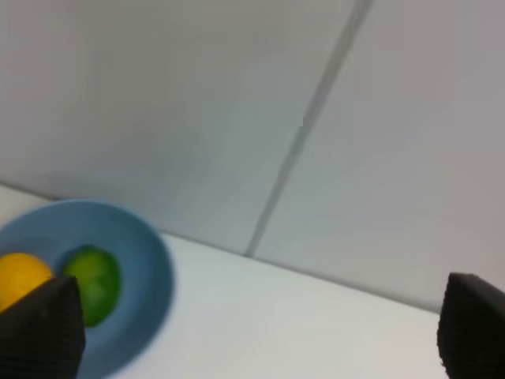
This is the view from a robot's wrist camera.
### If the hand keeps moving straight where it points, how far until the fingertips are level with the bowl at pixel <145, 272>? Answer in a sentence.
I'd say 34.0 centimetres.

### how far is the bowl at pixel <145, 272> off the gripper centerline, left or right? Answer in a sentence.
My estimate is 11.6 centimetres to the left.

